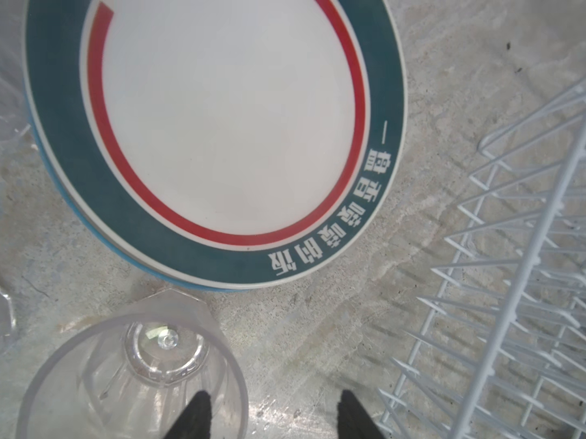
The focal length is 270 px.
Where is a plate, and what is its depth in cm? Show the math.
Position in the image: (220, 117)
Opposite edges: (39, 144), (401, 144)
Size in pixels = 401 - 39 = 362 px
True size ≈ 19.4 cm
Distance = focal length * true size / size in pixels = 270 * 19.4 / 362 = 14.5 cm
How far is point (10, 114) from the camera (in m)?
0.161
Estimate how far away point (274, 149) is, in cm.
17.1
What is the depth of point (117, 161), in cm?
14.2
